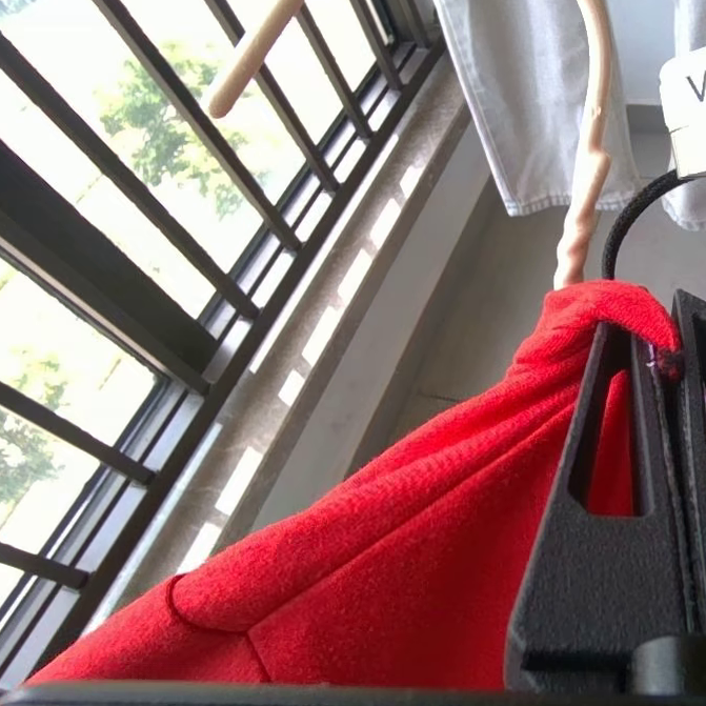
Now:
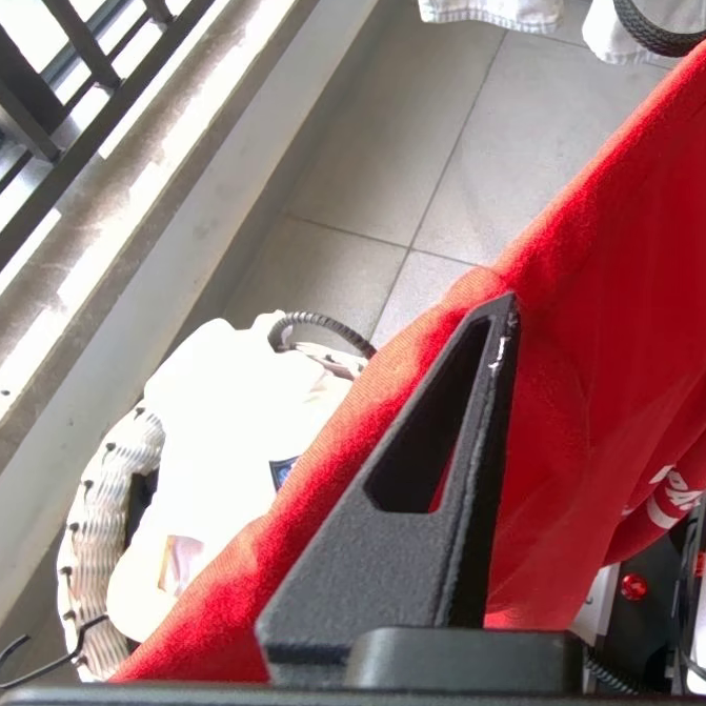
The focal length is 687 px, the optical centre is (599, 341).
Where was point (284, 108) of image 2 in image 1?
[406, 298]
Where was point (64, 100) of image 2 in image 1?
[217, 336]
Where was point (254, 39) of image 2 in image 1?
[375, 243]
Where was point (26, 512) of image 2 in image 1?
out of view
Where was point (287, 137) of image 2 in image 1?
[412, 322]
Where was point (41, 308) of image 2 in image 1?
[196, 531]
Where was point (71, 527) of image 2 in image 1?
out of view
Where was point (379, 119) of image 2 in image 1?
[496, 287]
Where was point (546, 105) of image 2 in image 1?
[655, 247]
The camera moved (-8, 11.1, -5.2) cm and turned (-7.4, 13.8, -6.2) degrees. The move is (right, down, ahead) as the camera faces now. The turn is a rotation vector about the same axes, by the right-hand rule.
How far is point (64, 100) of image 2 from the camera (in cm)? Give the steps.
Match in image 1: (217, 336)
Lens distortion: small
Corrected for the turn = (217, 336) rotated by (7.4, -13.8, 6.2) degrees = (-38, 176)
Disparity in x = -38 - 64 = -102 px
Pixels from centre = -38 - 599 = -637 px
Depth = (focal length * move right - pixels from centre * move ahead) / disparity = (687 * (-8) - (-637) * (-5.2)) / (-102) = (-5496 - 3312.4) / (-102) = -8808.4 / (-102) = 86.4 cm
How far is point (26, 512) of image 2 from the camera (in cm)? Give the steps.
Match in image 1: out of view, so can't triangulate
Estimated depth: about 80.7 cm
